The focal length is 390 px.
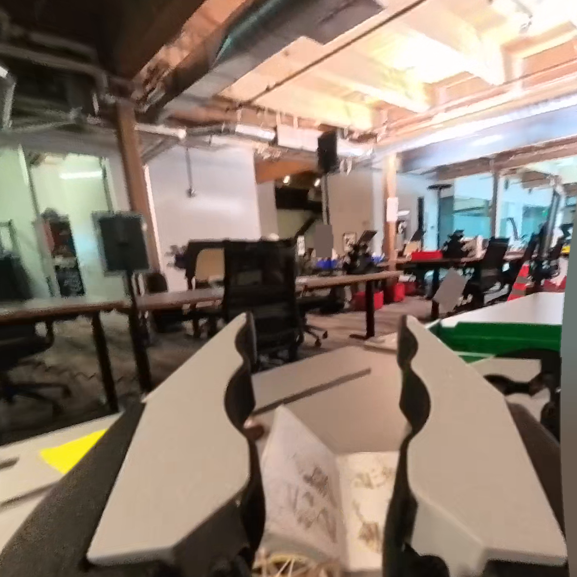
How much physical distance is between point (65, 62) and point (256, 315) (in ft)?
12.232

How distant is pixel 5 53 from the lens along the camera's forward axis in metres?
4.325

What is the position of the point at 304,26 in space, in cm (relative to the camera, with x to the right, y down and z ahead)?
(17.5, -192.1, 342.1)

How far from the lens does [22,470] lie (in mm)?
452

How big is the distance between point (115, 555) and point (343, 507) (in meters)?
0.311

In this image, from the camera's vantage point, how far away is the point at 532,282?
13.863ft

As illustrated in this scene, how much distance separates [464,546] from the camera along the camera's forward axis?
0.054 metres

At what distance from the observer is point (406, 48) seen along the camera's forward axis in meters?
5.450

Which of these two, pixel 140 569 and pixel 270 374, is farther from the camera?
pixel 270 374

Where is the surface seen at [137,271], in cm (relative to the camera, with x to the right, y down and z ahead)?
(-74.2, -4.3, 212.8)

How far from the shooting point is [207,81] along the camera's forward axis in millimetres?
4441

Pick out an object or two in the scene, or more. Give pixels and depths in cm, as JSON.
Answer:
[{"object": "booklet", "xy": [320, 491], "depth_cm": 30.9}]

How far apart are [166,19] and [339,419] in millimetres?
4272

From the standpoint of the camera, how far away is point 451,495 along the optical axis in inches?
2.44

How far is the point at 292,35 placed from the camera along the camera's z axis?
354.0 centimetres
